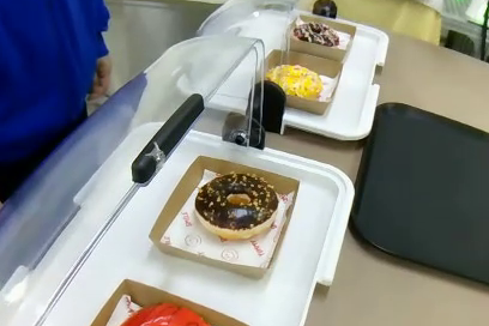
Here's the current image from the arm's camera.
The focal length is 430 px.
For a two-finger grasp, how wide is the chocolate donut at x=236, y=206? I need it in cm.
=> 9.1
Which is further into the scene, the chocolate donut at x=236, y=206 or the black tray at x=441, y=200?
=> black tray
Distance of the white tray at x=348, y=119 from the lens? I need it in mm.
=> 664
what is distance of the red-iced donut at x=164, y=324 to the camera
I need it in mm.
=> 364
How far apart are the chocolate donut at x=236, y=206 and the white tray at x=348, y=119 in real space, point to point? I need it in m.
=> 0.290
